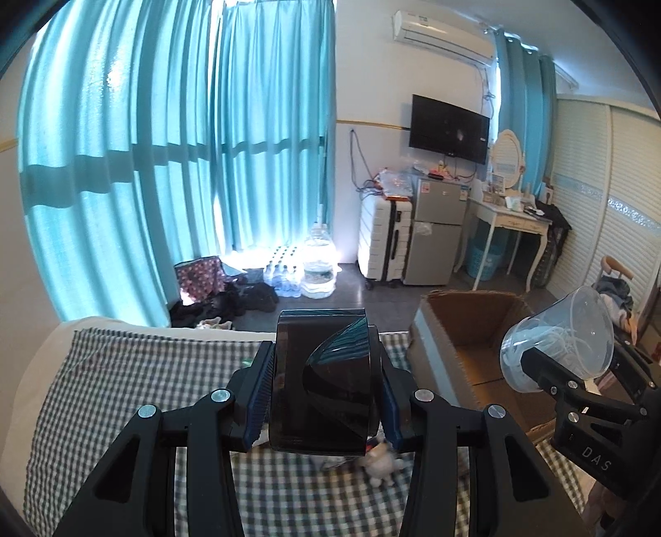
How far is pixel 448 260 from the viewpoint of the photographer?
173.7 centimetres

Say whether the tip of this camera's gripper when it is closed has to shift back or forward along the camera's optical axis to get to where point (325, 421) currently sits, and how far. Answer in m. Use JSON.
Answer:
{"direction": "back", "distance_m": 0.041}

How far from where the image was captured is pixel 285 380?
0.318 feet

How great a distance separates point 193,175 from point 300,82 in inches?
41.69

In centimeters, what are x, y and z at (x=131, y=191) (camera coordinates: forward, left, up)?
(82.9, 82.6, 40.5)

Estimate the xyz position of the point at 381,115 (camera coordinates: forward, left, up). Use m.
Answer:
(1.561, -0.455, 1.251)

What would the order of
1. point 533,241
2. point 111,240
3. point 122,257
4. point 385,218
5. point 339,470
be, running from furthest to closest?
point 533,241 > point 385,218 > point 122,257 > point 111,240 > point 339,470

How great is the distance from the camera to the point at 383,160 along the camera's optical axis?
1.740 meters

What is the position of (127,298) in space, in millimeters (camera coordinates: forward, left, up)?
(871, 835, -61)

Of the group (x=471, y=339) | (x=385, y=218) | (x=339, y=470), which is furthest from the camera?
(x=385, y=218)

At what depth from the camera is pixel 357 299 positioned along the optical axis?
1.722m

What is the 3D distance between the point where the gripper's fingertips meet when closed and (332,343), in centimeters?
2.8

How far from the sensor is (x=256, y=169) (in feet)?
5.998

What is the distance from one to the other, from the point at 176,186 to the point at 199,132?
476 millimetres

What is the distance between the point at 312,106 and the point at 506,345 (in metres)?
2.019

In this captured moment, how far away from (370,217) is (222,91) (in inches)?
59.93

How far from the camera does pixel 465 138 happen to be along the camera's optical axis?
1.535 metres

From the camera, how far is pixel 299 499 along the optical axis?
0.840 feet

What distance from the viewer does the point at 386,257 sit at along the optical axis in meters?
1.713

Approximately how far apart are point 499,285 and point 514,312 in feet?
6.362

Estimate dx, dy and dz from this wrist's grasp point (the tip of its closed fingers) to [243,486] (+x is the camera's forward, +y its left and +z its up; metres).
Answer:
(0.133, 0.110, -0.252)

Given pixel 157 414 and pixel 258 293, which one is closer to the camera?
pixel 157 414

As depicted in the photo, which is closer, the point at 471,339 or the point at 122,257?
the point at 471,339

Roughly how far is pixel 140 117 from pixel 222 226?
1247 millimetres

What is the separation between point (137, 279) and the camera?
3.100 ft

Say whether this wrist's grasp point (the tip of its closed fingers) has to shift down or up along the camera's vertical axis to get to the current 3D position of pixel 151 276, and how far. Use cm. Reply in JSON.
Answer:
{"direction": "up", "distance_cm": 7.1}

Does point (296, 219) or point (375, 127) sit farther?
point (296, 219)
